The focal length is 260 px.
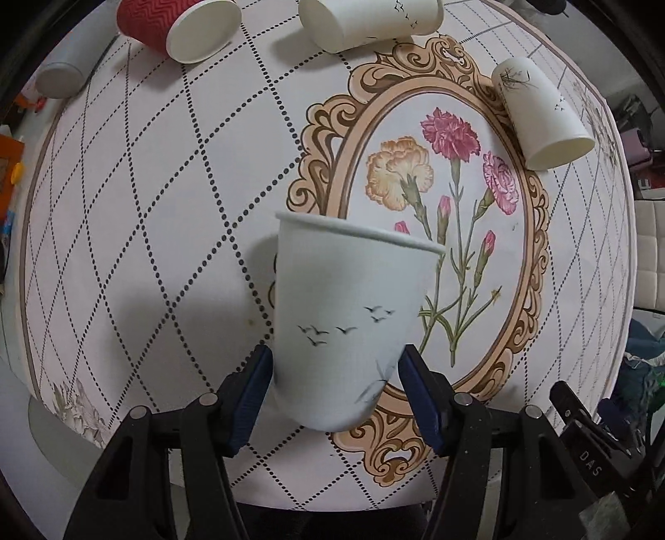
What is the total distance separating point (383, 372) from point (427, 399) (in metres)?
0.021

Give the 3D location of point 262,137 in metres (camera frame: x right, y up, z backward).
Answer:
(-0.044, 0.088, -0.133)

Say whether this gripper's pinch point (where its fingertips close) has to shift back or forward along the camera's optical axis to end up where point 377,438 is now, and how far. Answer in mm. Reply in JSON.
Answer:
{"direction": "forward", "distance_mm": 25}

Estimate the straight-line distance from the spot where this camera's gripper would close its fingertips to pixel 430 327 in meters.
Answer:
0.066

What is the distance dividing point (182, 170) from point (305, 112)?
86 mm

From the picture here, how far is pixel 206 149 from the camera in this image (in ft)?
0.426

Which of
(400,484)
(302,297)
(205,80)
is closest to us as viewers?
(302,297)

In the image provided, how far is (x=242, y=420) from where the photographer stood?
70 millimetres

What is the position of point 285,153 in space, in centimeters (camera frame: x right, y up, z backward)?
(-2.9, 7.6, -13.6)

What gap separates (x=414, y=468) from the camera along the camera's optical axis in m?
0.162

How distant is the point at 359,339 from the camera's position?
0.262 feet

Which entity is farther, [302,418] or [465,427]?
[302,418]

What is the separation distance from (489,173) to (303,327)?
17.1cm

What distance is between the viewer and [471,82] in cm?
14.4

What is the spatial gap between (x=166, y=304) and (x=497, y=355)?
0.236 meters

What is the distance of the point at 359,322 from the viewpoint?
78 mm

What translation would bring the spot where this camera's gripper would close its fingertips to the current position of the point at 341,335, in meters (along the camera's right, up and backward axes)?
(0.002, 0.018, 0.051)

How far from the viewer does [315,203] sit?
140mm

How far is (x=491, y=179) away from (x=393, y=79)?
10.2cm

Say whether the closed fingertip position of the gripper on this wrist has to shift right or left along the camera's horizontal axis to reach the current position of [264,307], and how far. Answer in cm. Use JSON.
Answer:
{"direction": "left", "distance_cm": 4.0}

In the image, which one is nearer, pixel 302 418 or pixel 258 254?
pixel 302 418

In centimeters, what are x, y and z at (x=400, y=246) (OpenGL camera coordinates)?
(1.9, 1.0, -7.0)

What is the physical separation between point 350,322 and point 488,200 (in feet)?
0.479

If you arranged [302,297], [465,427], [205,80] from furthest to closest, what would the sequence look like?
[205,80] → [302,297] → [465,427]

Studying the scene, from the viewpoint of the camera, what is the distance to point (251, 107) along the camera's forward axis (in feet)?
0.427

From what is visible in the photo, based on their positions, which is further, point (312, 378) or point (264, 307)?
point (264, 307)

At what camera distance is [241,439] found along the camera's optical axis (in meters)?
0.066
